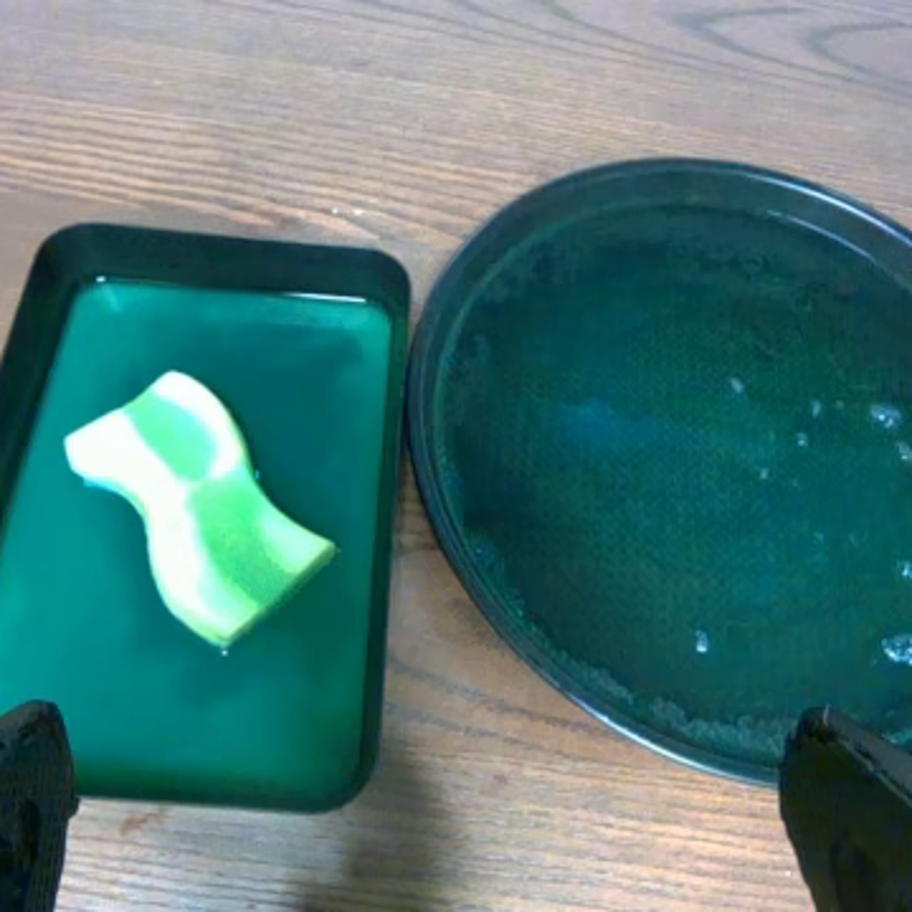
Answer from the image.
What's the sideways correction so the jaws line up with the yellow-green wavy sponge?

Left by 0.101m.

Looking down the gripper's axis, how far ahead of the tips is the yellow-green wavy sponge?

~0.245m.

